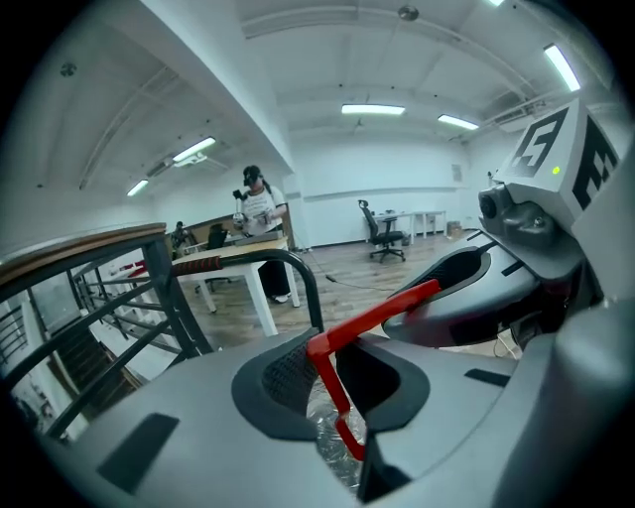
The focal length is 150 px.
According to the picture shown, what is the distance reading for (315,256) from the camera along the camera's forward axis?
3.441 metres

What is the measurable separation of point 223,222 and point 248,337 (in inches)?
155.45

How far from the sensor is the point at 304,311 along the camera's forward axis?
1458 millimetres

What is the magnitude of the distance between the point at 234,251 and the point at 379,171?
4.043m

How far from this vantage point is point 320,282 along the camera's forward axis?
2.064 metres

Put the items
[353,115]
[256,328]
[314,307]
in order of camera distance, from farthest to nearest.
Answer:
[353,115] > [256,328] > [314,307]

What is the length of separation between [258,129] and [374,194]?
3251 mm

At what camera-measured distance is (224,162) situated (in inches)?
137.01

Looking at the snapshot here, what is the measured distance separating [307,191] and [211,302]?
3.301m

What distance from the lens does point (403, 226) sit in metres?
3.813

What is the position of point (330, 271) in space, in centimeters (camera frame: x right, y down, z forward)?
(15.2, 27.7, 242.7)

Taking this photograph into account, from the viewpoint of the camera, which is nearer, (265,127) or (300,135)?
(265,127)

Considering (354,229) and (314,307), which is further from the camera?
(354,229)

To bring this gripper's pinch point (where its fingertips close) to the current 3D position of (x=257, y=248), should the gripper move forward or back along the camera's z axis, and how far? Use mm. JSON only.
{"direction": "forward", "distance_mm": 914}

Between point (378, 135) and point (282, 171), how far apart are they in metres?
2.769

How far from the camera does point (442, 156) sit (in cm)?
334.9

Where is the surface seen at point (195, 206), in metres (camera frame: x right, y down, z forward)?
(-3.923, -1.488, 3.787)

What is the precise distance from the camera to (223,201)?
149.17 inches

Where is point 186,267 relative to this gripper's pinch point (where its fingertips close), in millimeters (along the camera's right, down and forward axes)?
(-387, -17, 227)

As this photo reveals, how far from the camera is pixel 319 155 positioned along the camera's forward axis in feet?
11.535

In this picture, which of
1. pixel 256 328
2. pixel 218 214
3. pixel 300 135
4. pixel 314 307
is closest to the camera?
pixel 314 307

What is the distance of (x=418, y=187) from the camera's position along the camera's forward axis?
12.066ft

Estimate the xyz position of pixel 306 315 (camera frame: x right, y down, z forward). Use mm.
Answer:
(-149, 586, 1388)

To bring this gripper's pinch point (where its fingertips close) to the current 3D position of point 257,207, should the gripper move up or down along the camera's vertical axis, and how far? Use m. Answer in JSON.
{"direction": "up", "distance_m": 0.534}

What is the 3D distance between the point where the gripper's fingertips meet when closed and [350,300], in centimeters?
151.2

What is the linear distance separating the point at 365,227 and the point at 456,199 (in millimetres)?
3303

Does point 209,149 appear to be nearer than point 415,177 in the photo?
Yes
